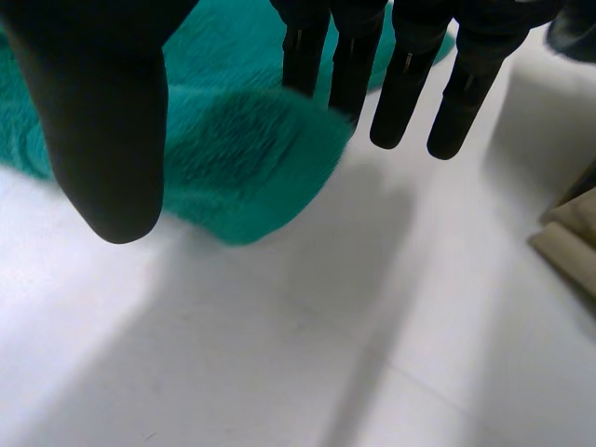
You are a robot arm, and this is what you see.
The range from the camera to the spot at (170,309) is 14.9 cm.
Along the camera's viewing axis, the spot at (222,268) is 15.9 cm out.
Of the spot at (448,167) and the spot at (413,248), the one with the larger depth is the spot at (448,167).
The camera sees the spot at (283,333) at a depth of 15.4 cm.
